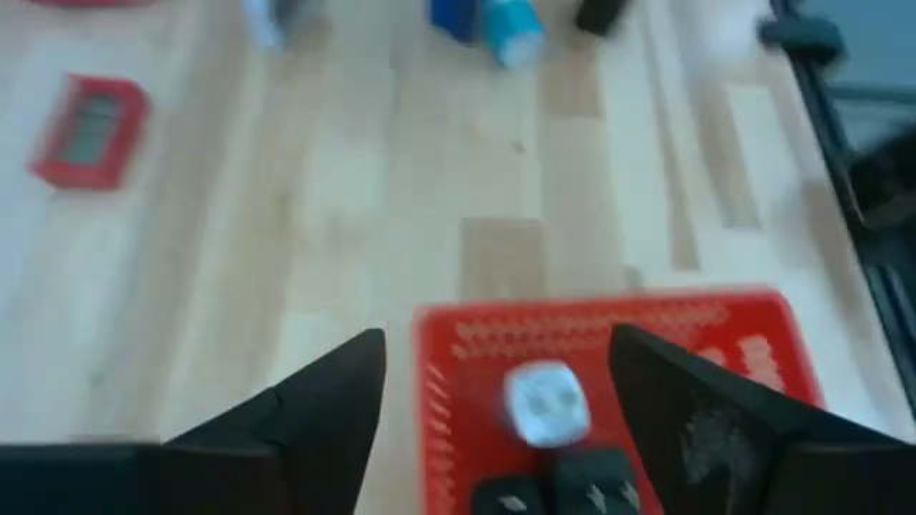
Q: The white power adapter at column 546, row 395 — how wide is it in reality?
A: It measures about 1.2 in.
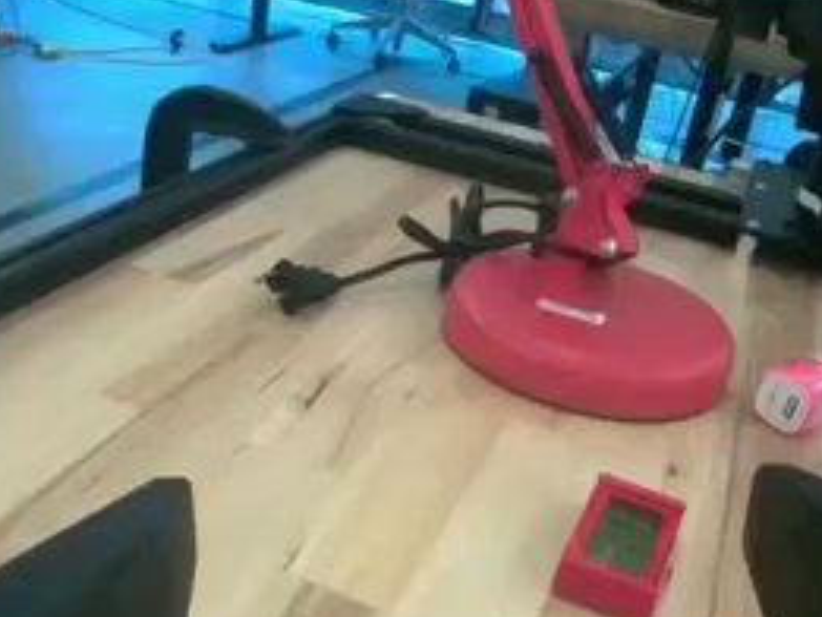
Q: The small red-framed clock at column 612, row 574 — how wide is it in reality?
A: It measures about 1.3 in.
